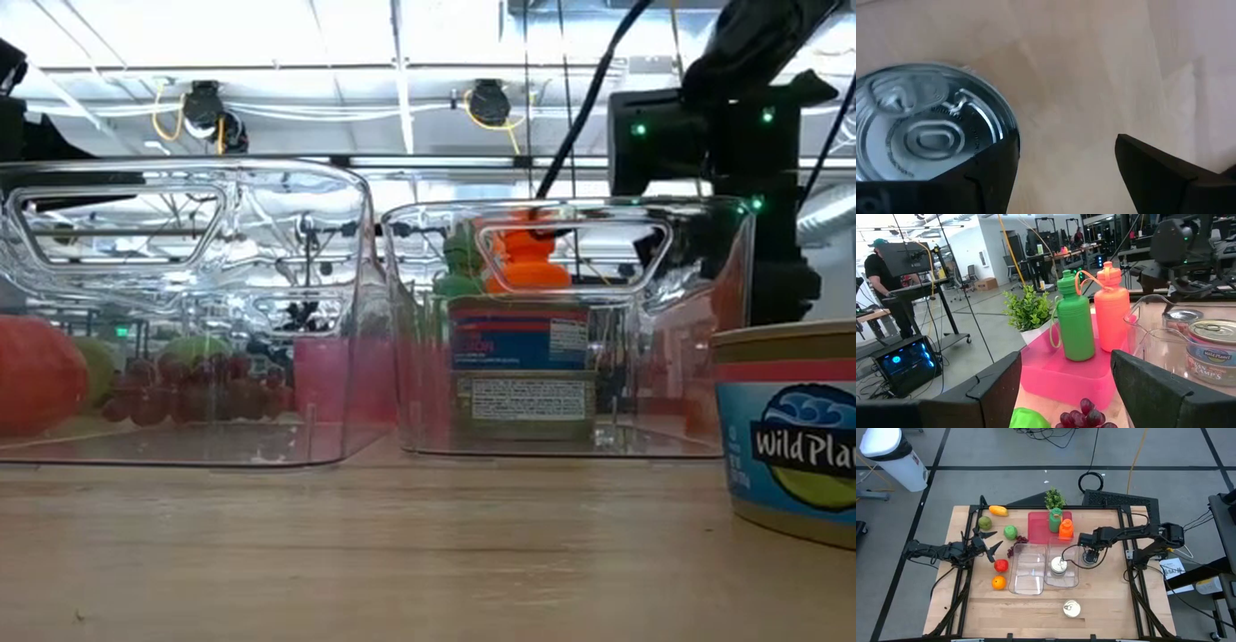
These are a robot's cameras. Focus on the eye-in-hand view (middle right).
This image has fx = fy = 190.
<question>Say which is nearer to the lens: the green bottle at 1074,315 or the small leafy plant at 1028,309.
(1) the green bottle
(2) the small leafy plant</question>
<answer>1</answer>
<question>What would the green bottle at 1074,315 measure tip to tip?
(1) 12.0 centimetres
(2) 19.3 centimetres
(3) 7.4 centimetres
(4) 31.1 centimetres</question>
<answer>2</answer>
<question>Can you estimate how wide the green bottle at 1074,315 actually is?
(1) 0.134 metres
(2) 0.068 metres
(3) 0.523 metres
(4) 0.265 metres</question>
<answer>2</answer>
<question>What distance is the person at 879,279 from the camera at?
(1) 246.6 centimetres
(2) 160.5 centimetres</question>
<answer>1</answer>
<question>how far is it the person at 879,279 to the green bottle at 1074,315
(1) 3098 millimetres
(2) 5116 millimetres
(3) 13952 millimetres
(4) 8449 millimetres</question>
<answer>1</answer>
